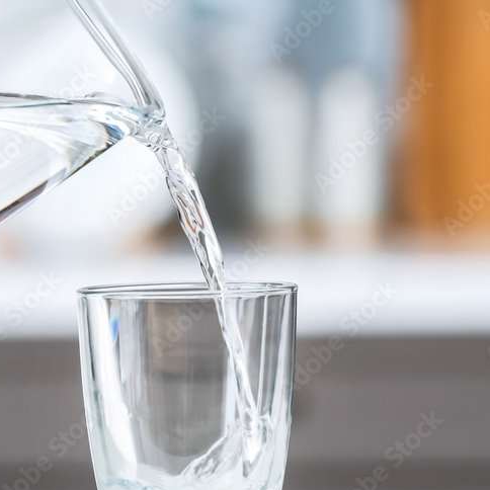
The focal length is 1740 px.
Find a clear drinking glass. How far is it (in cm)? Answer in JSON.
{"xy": [187, 432], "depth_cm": 64.3}
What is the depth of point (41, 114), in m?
0.63
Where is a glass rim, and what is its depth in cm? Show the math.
Location: (188, 290)
Endpoints: (77, 292), (298, 288)
Size in the image = √((298 - 77)² + (292 - 288)²) = 221 px
Real size ≈ 8.2 cm
Distance from the camera = focal length × real size / size in the image = 1740 × 8.2 / 221 = 64.6 cm
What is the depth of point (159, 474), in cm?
64.4
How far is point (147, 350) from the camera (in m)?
0.64
